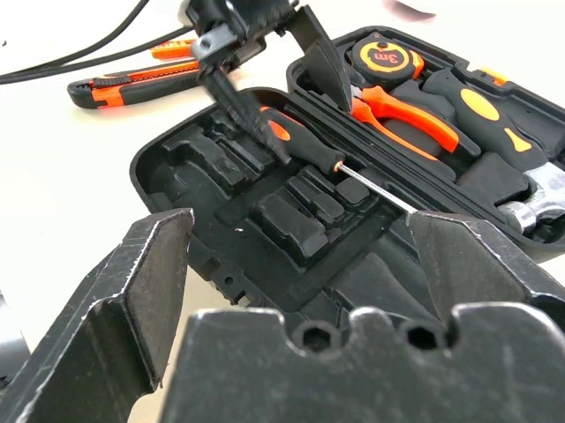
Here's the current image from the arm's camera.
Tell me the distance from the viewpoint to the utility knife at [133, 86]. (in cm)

That's 30.9 cm.

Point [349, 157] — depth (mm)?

Approximately 250 mm.

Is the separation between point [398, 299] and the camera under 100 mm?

no

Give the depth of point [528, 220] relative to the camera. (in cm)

That's 21.8 cm.

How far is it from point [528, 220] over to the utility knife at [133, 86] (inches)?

Roughly 12.7 in in a straight line.

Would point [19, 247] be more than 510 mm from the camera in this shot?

no

